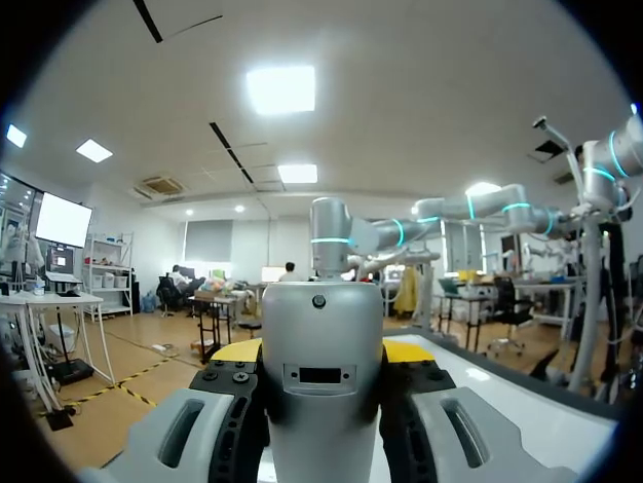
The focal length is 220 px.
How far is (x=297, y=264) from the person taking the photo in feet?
16.20

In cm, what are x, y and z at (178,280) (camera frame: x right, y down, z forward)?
(-347.5, 90.2, 438.5)

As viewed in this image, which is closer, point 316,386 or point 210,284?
point 316,386

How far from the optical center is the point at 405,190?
4.05 meters

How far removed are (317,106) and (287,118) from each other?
15.00 inches

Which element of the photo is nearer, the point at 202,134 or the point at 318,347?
the point at 318,347

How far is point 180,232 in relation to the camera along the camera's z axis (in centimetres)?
505.4

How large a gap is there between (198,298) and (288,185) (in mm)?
2662

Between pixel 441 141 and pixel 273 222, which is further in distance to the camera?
pixel 273 222

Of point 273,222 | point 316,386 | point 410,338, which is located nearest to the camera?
point 316,386

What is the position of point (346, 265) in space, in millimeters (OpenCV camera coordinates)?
(65, 62, 556)

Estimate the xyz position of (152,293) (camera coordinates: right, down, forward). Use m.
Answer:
(-4.087, 1.206, 3.970)

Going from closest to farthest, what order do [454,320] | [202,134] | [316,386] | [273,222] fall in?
[316,386]
[202,134]
[454,320]
[273,222]

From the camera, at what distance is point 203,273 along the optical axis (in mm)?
4747

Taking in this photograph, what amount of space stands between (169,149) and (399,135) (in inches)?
119.47

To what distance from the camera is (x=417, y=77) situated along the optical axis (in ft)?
4.57

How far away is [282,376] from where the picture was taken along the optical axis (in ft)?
0.23

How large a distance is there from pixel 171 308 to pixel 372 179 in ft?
17.16

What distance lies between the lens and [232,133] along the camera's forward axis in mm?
2233

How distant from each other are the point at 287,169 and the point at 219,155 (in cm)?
107.6

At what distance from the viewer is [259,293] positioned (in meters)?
4.68

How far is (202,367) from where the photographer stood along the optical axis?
173.9 cm

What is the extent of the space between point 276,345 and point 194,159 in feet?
11.24
